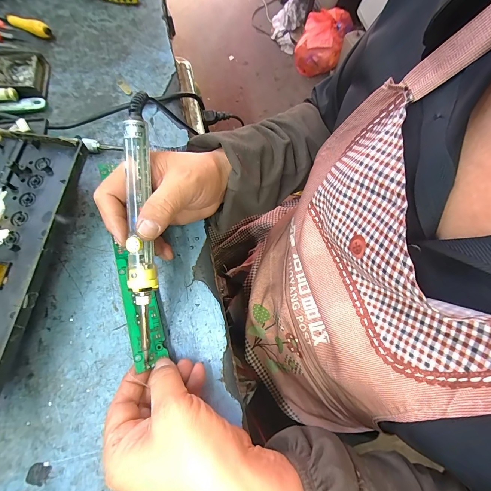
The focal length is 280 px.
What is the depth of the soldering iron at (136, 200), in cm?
23.7
